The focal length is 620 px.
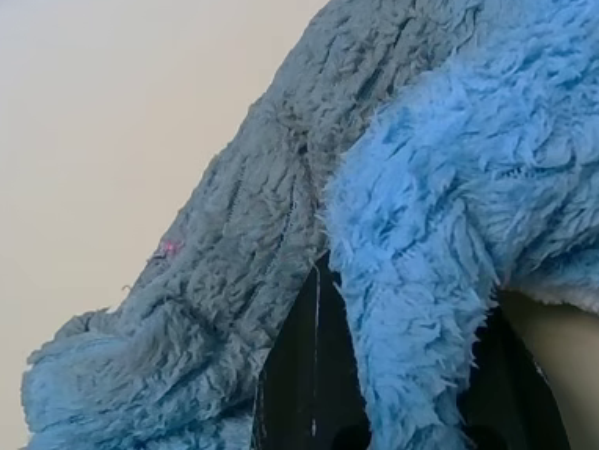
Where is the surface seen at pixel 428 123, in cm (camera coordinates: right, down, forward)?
(1.9, -1.5, 8.9)

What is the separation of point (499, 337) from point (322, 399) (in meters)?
0.029

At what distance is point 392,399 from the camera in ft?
0.259

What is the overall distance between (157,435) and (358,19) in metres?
0.080

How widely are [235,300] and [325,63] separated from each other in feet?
0.150

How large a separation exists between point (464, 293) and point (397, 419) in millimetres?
19

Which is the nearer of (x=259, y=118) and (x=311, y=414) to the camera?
(x=311, y=414)

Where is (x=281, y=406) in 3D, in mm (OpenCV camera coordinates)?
(-2, 24, 83)

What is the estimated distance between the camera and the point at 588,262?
10.4 centimetres

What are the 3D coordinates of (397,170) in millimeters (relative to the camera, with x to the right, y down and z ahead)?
(14, -8, 87)

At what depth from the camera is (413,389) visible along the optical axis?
79mm

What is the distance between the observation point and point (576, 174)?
0.294 ft

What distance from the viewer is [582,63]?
9.0 centimetres

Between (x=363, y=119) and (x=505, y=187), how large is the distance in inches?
1.22

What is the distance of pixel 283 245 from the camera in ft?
0.360

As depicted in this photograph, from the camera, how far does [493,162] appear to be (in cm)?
8.7

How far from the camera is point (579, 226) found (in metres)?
0.093

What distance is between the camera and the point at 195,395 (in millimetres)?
101
